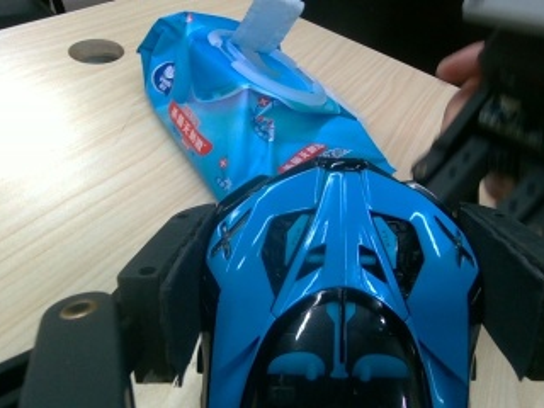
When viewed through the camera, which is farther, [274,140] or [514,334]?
[274,140]

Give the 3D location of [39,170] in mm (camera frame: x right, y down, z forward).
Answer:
(-159, -23, 266)

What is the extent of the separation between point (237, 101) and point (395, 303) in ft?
0.606

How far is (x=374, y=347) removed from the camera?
69 mm

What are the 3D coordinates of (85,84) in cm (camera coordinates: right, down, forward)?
(-16.3, -10.6, 33.7)

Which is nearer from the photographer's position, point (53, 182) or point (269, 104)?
point (269, 104)

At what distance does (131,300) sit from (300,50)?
0.423m

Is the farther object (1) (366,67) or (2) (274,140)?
(1) (366,67)

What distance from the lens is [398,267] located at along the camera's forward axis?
0.243 ft

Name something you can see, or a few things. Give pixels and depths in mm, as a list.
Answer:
- blue wipes packet (247, 109): 229 mm
- glossy blue-and-black plastic toy car (340, 288): 72 mm

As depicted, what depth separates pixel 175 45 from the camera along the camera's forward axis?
29.2 centimetres

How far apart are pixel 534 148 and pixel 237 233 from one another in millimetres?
131

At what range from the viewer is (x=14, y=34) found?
376 millimetres

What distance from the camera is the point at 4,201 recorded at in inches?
9.70

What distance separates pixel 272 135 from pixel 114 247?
4.70 inches

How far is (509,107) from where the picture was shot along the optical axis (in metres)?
0.151

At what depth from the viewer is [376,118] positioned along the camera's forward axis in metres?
0.363

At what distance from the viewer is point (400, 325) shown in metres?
0.069
